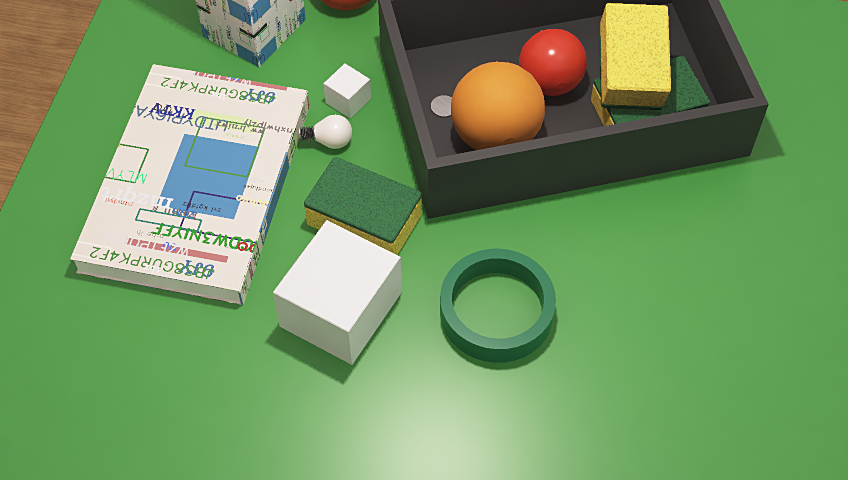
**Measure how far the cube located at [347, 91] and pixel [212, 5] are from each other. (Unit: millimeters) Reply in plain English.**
Somewhere around 151 mm.

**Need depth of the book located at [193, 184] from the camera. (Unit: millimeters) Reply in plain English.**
1113 mm, roughly.

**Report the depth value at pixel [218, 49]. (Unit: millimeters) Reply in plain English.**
Pixel [218, 49] sits about 1226 mm away.

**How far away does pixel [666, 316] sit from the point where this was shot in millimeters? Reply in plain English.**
Around 1069 mm.

